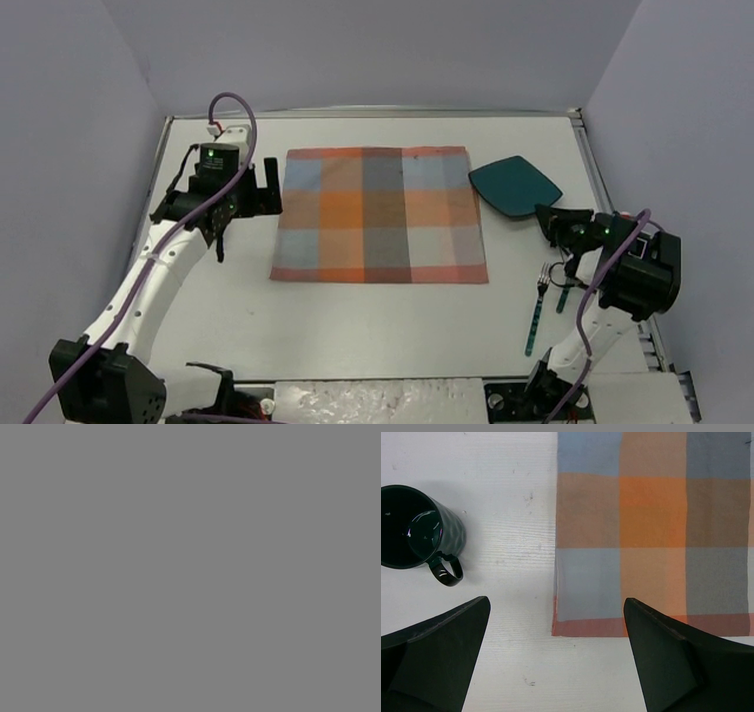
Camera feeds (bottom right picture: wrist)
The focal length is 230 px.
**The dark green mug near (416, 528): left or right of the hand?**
left

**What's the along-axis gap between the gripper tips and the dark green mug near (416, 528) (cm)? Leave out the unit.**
16.4

